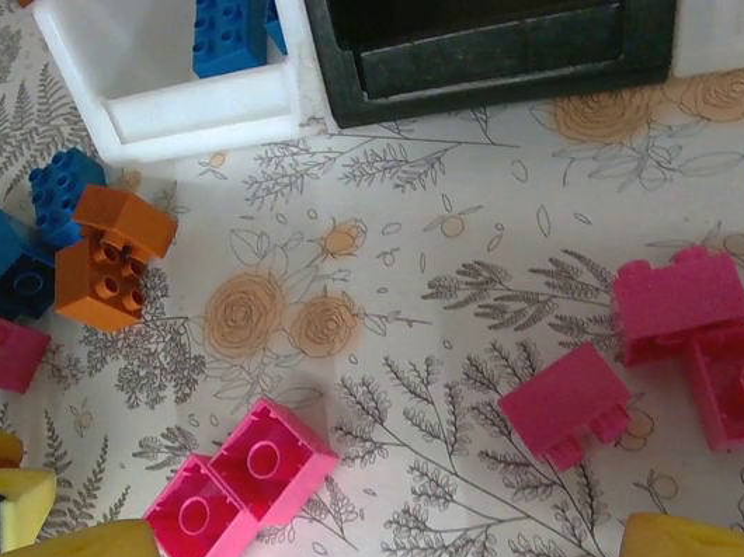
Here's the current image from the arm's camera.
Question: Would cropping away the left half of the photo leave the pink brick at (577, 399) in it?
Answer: Yes.

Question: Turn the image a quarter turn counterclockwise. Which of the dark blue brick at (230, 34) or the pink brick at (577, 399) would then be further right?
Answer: The pink brick.

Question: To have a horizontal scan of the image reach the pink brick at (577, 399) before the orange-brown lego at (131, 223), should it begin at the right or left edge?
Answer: Right.

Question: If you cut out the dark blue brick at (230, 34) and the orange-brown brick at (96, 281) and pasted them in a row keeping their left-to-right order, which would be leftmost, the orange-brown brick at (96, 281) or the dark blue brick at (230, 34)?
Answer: The orange-brown brick.

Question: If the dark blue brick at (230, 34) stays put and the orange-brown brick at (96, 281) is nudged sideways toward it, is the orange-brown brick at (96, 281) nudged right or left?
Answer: Right.

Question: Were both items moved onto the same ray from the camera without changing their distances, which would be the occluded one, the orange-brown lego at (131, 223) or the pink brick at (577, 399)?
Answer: The orange-brown lego.

